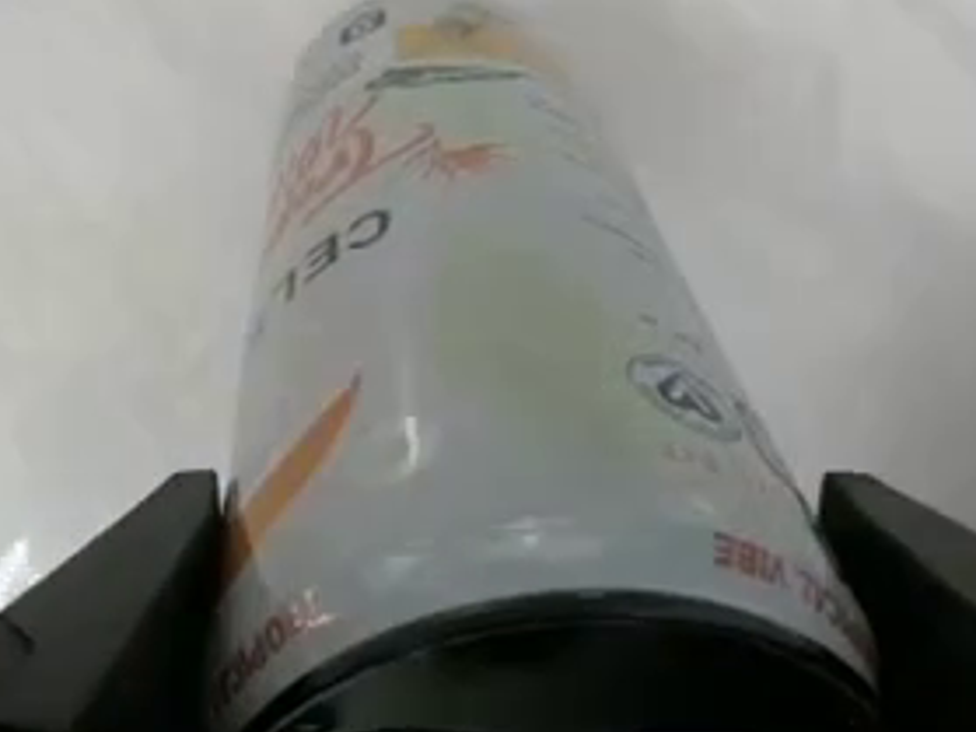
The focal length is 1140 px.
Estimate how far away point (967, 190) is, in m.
0.23
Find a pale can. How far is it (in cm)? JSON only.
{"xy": [470, 316], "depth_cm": 9.5}
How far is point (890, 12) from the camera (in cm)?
21.8
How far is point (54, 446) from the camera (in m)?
0.28
